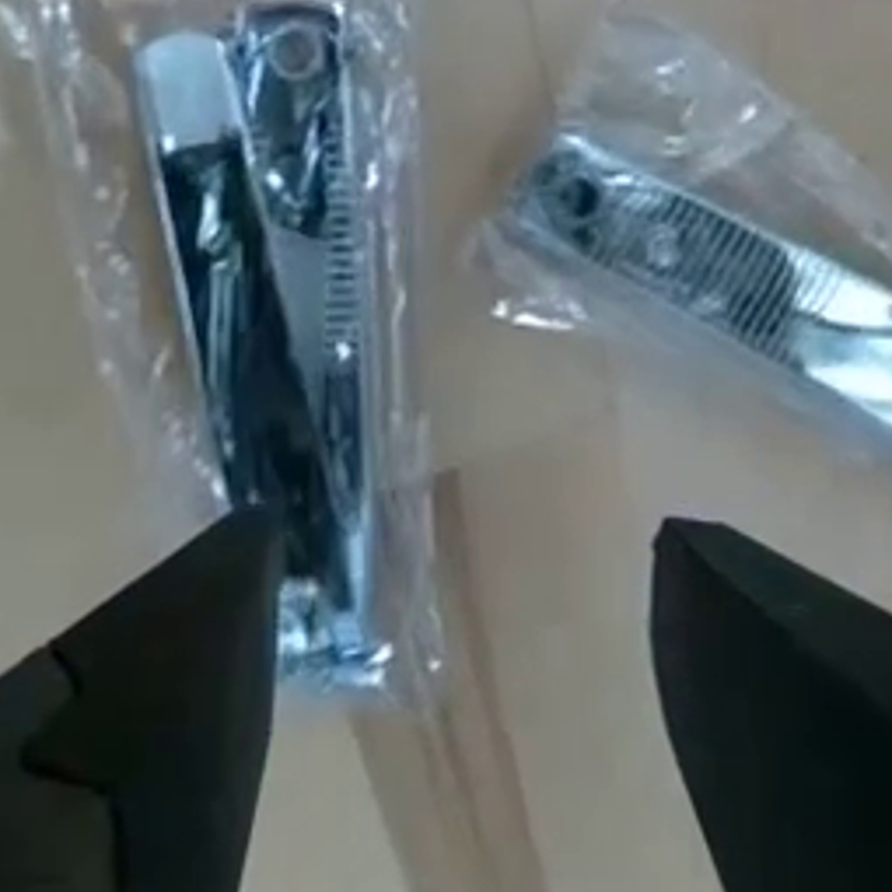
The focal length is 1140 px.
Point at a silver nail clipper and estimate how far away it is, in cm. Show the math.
Pixel: (872, 351)
Edge pixels: (784, 375), (838, 265)
Size in pixels = sqrt((838 - 784)^2 + (375 - 265)^2) = 123 px
True size ≈ 1.4 cm
Depth = focal length * true size / size in pixels = 1140 * 1.4 / 123 = 13.0 cm
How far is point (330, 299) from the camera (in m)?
0.126
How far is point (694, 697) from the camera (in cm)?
9.4
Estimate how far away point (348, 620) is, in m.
0.139
